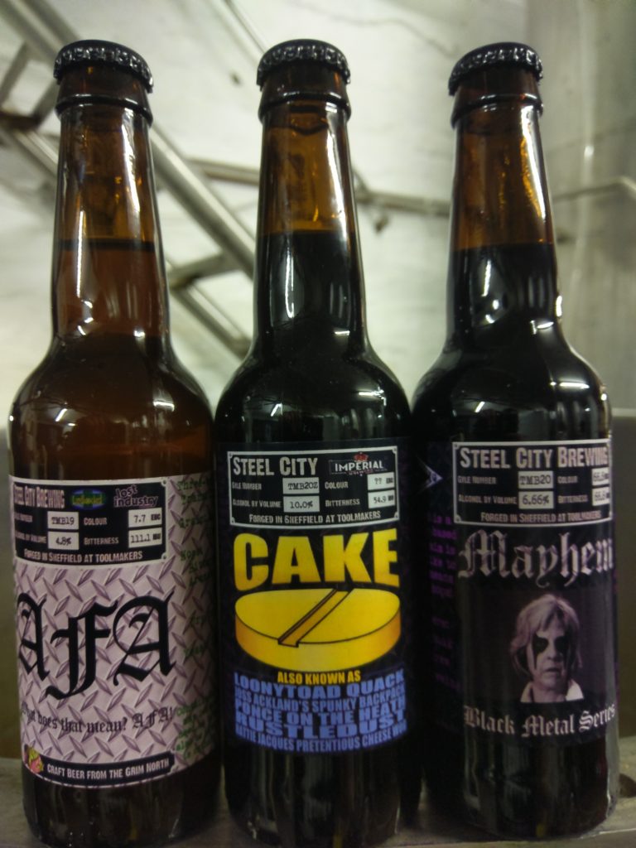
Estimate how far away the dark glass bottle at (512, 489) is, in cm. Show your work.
Edges: (497, 44), (527, 839)
True span ≈ 25.3 cm
Apparent span = √((527 - 497)² + (839 - 44)²) = 796 px
Focal length ≈ 640 px
Depth = focal length · true span / apparent span = 640 · 25.3 / 796 = 20.3 cm
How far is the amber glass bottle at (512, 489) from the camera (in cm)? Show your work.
Edges: (497, 44), (527, 839)
True span ≈ 25.3 cm
Apparent span = √((527 - 497)² + (839 - 44)²) = 796 px
Depth = focal length · true span / apparent span = 640 · 25.3 / 796 = 20.3 cm
